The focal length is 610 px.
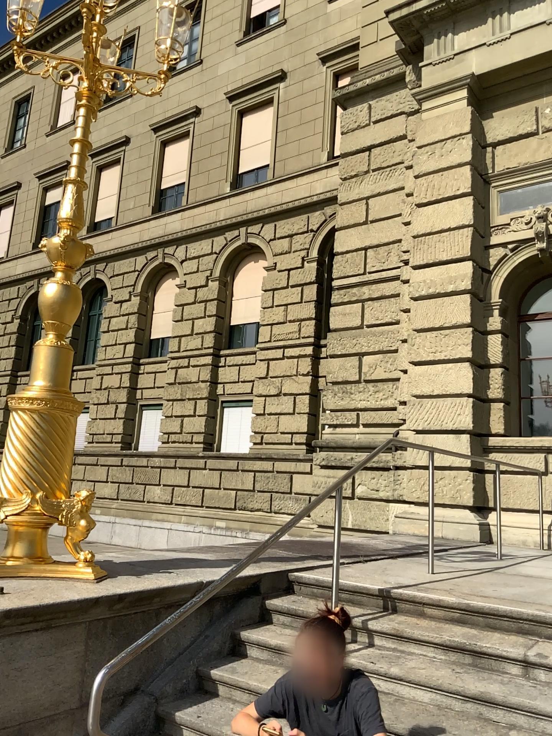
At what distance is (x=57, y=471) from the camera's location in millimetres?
3479

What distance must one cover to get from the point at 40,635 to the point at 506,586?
9.60 feet

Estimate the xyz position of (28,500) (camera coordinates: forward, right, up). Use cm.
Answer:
(335, -135, -77)

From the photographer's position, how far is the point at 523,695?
286 cm

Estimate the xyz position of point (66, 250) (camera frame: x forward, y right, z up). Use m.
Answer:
(3.67, -1.25, 0.66)

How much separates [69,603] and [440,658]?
1928 mm

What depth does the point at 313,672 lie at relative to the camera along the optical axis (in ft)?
7.52

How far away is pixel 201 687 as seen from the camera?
3.46m

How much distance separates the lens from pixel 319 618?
2.27 metres

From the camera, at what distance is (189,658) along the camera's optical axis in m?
3.49

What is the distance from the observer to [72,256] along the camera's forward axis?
3.66m

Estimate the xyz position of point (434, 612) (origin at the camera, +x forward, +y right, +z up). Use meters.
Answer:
(3.71, 0.97, -1.53)

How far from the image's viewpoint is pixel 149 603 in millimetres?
3441

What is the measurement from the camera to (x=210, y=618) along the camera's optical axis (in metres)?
3.80
